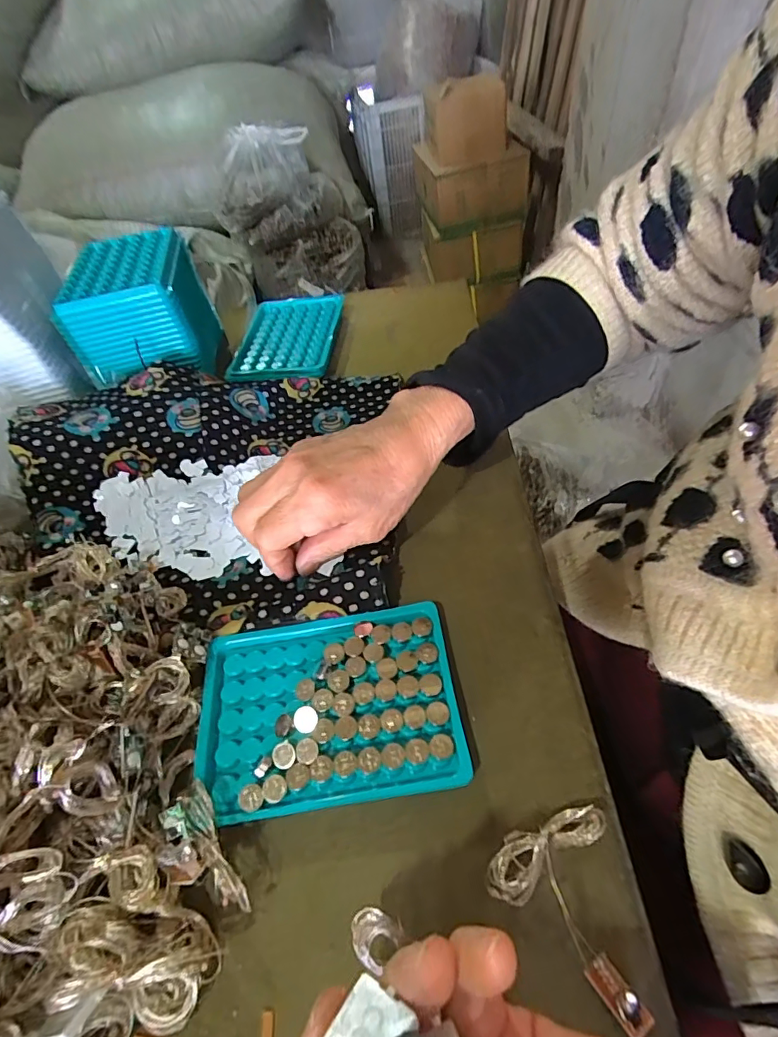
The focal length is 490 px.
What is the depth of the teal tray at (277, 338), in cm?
48.7
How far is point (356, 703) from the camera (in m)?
0.245
